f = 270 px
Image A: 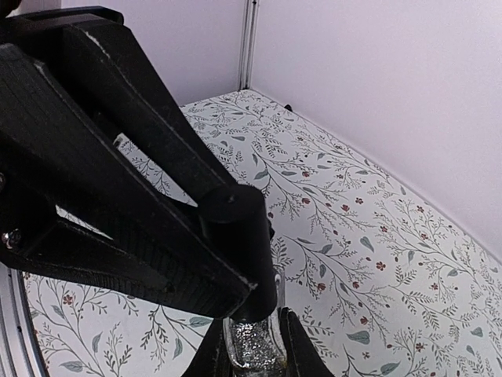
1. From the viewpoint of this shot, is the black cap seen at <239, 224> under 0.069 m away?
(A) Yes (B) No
A
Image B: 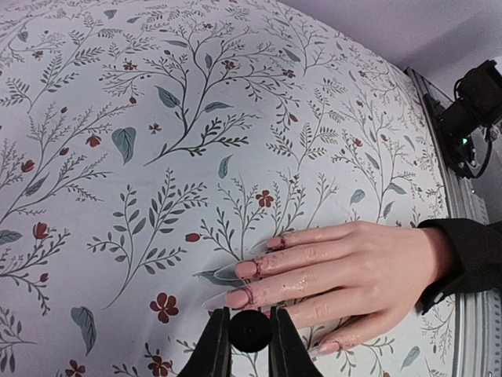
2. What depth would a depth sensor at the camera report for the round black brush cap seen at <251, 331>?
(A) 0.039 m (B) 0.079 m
B
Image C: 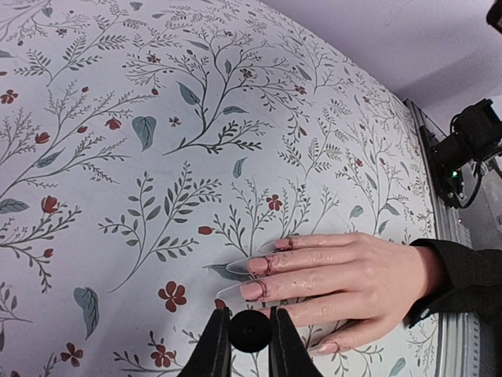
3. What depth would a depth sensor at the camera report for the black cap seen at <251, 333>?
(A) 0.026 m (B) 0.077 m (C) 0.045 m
B
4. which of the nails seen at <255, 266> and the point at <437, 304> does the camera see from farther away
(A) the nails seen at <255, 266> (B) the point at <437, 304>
B
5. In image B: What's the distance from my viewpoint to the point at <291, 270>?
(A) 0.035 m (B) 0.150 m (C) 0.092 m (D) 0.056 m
B
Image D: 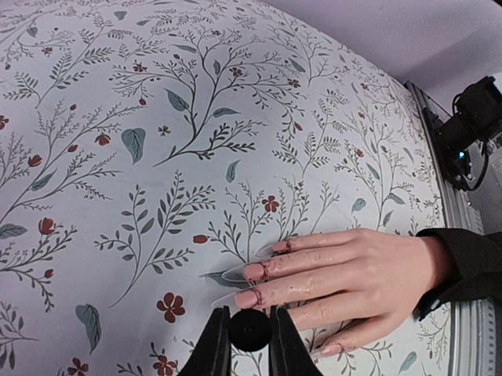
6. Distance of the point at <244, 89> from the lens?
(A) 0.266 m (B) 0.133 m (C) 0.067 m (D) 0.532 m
A
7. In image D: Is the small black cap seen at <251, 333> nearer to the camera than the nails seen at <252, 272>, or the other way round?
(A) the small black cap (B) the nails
A
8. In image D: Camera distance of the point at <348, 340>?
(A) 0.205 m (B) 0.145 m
B
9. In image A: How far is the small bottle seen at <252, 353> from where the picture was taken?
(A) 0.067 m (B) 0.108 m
A
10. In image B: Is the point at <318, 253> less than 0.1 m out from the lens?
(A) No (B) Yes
A
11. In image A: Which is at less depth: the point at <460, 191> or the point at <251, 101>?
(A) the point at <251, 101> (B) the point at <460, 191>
B
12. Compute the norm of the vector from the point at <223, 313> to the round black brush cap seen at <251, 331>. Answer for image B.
0.012 m.
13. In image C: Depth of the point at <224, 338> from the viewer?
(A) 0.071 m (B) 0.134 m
A
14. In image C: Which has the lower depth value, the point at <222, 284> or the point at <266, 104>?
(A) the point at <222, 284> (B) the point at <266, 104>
A
